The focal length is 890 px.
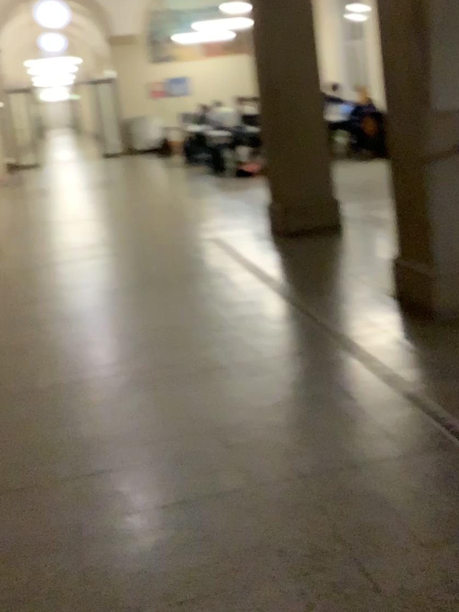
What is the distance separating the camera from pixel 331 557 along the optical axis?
274 cm

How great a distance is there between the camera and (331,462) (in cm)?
339

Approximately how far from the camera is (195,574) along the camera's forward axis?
2.75 metres

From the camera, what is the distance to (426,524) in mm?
2858

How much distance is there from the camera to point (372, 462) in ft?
11.0

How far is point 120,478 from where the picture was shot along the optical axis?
3.46 m

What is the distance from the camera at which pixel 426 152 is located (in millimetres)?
4780

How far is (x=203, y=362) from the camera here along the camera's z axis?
15.6 ft

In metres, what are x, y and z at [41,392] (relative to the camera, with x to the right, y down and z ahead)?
(-0.95, 0.43, 4.55)

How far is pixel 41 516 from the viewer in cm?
323
